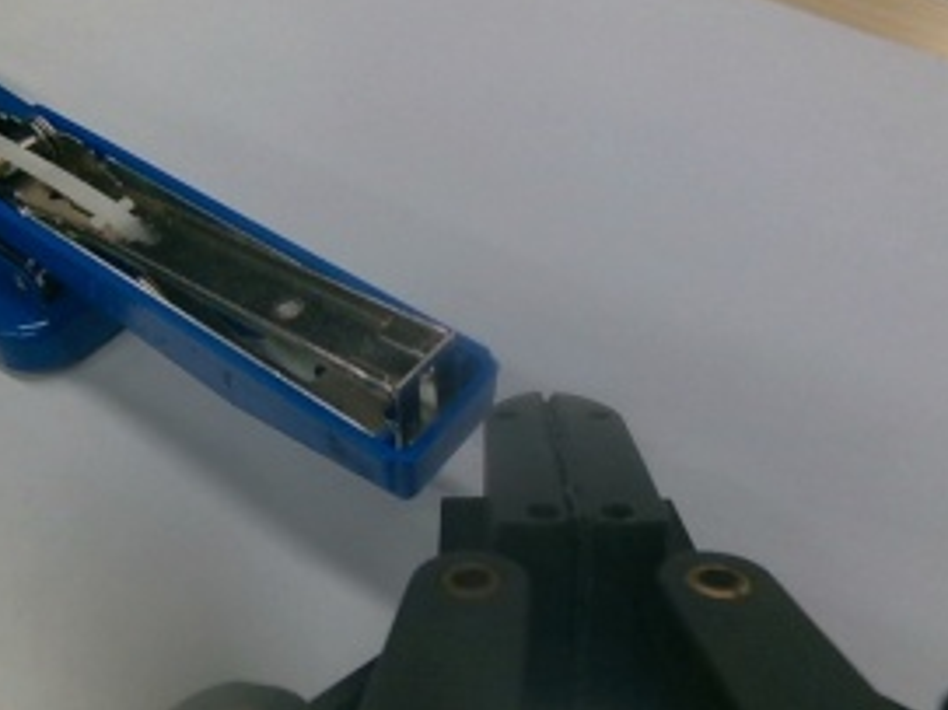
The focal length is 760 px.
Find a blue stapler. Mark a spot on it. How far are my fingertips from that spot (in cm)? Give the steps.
Where the fingertips would meet: at (537, 466), depth ≈ 11.2 cm
Blue stapler: at (19, 225), depth ≈ 13.4 cm
Forward = object depth - fingertip depth = 13.4 - 11.2 = 2.2 cm
Right of the fingertips ≈ -9.0 cm
Down from the fingertips ≈ -4.1 cm
Straight-line distance = √(forward² + right² + down²) = √(2.2² + (-9.0)² + (-4.1)²) = 10.1 cm
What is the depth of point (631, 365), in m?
0.162
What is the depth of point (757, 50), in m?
0.240
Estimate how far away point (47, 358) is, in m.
0.147
